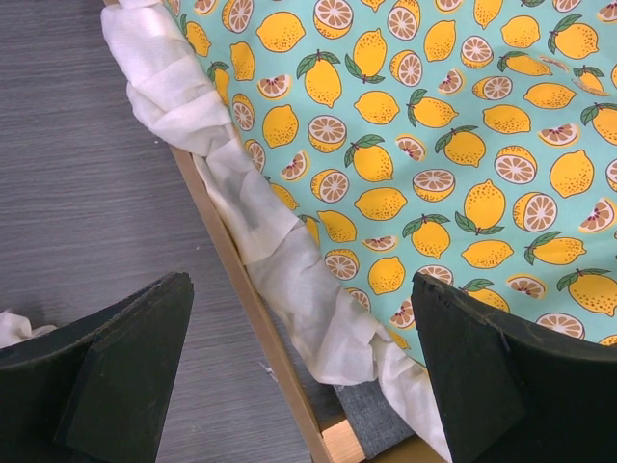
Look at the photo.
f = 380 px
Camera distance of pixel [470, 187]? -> About 7.6 in.
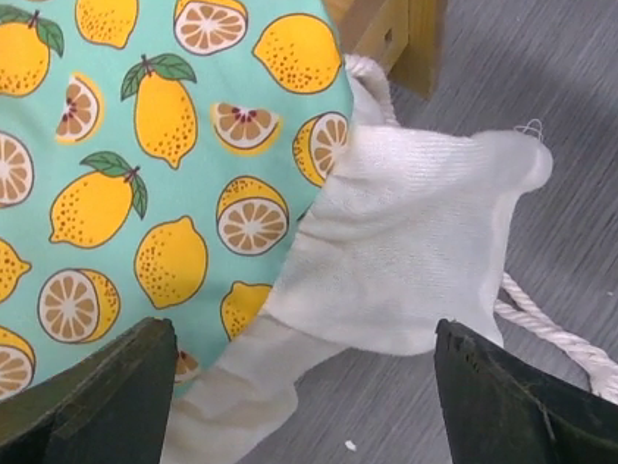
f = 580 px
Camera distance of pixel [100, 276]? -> About 5.9 in.
